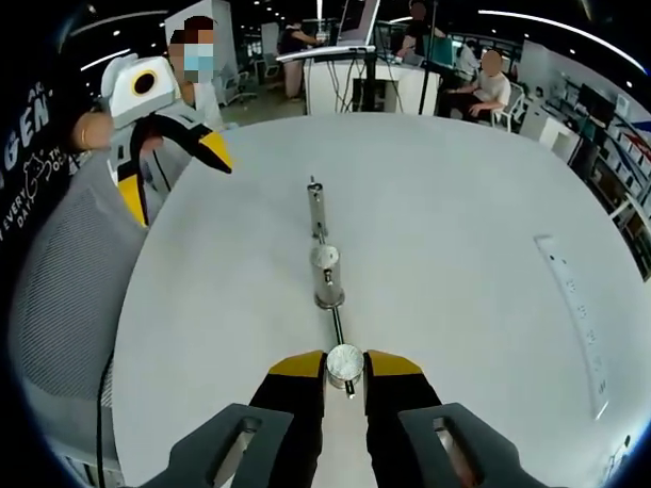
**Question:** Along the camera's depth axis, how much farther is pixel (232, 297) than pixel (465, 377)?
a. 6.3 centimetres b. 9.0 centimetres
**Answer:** a. 6.3 centimetres

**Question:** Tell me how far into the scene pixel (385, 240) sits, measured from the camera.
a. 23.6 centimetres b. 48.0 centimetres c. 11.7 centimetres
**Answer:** a. 23.6 centimetres

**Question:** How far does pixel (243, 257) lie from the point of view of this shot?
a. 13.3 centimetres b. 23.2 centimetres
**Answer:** b. 23.2 centimetres

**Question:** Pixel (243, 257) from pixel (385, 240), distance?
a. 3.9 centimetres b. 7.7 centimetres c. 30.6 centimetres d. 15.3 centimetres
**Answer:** d. 15.3 centimetres

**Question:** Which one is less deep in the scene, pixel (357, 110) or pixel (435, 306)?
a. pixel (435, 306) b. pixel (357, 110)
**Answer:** a. pixel (435, 306)

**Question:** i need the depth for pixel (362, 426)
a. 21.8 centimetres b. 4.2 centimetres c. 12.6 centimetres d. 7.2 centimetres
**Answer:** c. 12.6 centimetres

